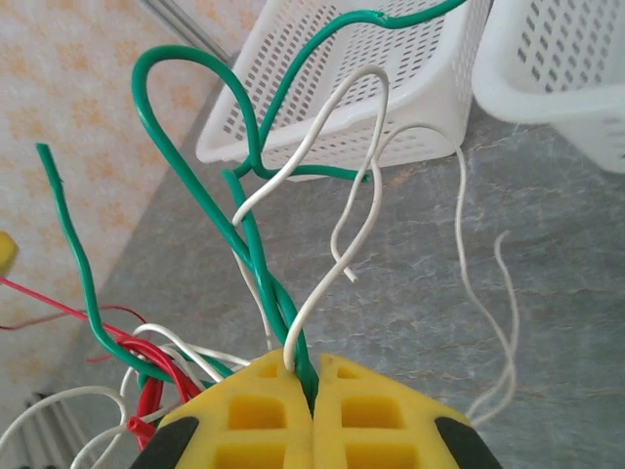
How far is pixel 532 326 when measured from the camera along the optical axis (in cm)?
21.1

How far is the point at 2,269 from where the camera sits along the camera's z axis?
0.218 metres

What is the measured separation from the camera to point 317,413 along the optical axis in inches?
2.56

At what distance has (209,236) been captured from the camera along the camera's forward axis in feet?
1.634

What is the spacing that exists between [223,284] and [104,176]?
427mm

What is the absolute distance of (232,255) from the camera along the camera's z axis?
1.450 ft

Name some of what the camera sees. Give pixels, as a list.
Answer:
- white cable (377, 195)
- green cable (249, 225)

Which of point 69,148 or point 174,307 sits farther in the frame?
point 69,148

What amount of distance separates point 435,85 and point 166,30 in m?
0.742

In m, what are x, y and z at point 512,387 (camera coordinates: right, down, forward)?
(0.106, 0.084, 0.204)

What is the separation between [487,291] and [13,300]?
28.06 inches

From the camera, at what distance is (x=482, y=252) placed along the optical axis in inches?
9.86

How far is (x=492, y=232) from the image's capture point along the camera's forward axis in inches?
9.94

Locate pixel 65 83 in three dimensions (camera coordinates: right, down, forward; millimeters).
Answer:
(-430, -253, 648)

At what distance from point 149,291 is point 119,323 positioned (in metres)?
0.073

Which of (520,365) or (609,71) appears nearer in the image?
(520,365)

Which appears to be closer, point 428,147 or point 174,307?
point 428,147

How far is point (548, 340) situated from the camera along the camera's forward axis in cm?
20.4
